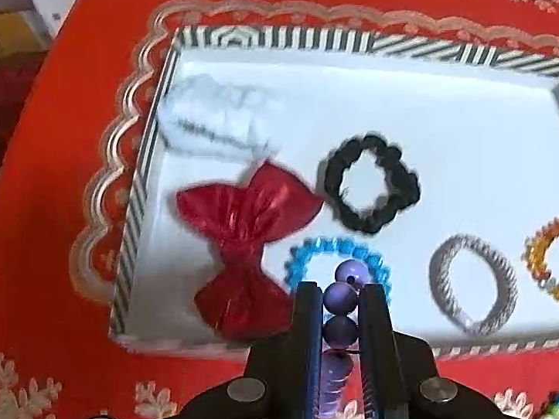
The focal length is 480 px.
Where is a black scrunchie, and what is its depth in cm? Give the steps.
Pixel: (400, 181)
Edge pixels: (340, 147), (394, 216)
Size in pixels = sqrt((394 - 340)**2 + (216 - 147)**2) = 88 px
Actual size ~ 6.0 cm
Distance from the camera = focal length * actual size / size in pixels = 480 * 6.0 / 88 = 32.7 cm
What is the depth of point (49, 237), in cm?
27.2
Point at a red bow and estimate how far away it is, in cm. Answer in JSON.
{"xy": [241, 303], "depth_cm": 24.6}
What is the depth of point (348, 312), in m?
0.12
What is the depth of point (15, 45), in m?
1.11
